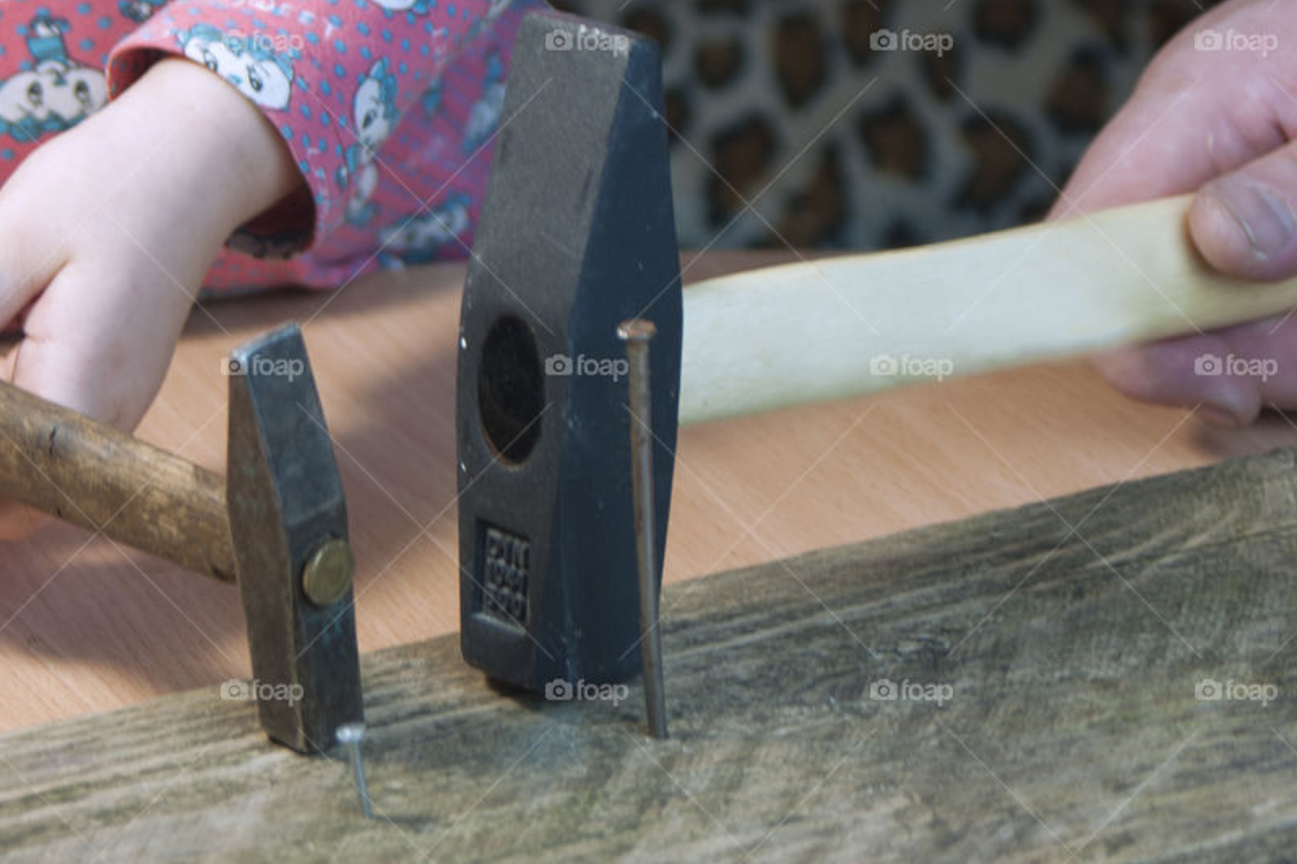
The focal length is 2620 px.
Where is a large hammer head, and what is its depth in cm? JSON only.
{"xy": [565, 359], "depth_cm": 50.9}
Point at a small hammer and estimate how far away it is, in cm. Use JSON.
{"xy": [179, 505], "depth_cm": 51.8}
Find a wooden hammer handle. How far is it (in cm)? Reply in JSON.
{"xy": [56, 465], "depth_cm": 54.3}
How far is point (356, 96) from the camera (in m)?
0.67
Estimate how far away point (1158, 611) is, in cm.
56.0
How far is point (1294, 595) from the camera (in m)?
0.56
